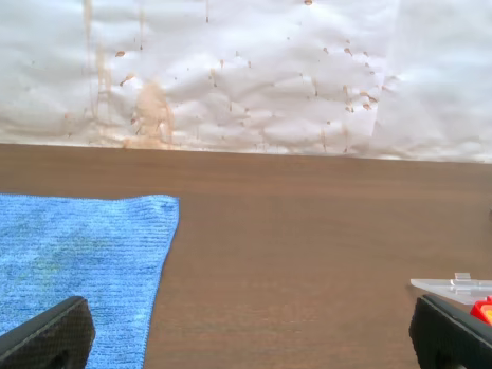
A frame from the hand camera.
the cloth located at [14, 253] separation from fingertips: 14.1 in
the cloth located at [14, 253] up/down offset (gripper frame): down: 5.7 in
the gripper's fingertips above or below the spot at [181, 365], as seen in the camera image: above
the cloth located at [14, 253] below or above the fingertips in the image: above
